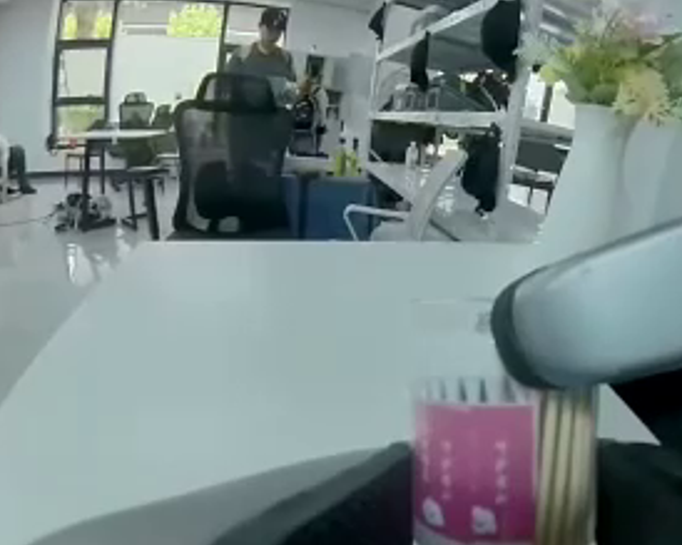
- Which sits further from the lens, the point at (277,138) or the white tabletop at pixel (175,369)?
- The point at (277,138) is the more distant one.
